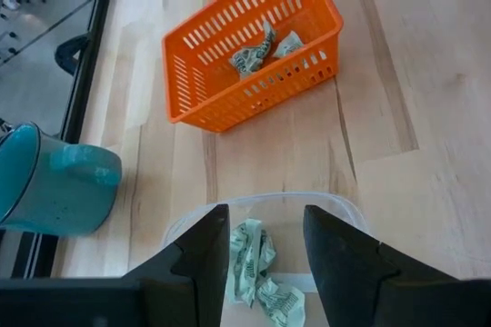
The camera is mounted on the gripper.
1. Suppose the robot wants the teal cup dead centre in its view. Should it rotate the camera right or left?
left
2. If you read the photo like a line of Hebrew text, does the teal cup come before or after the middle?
after
